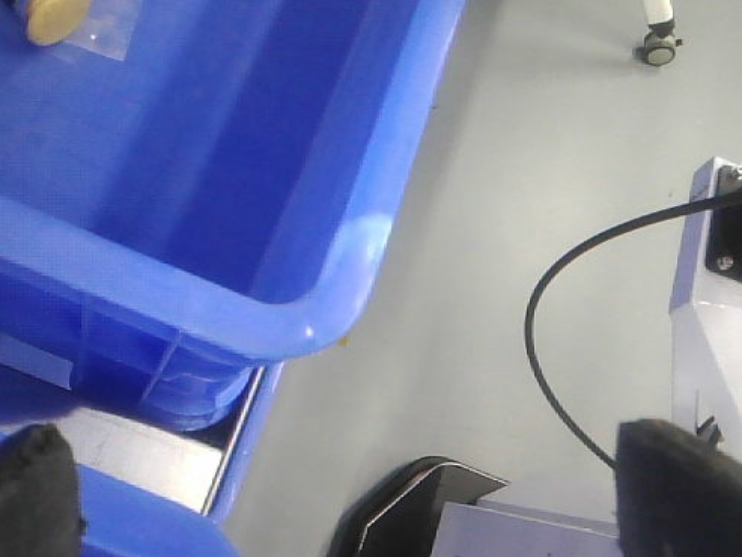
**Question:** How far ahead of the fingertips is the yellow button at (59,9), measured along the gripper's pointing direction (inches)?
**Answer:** 11.0 in from the fingertips.

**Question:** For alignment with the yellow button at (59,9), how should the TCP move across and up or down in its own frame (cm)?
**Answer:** It's 12.8 cm to the left and 7.9 cm up.

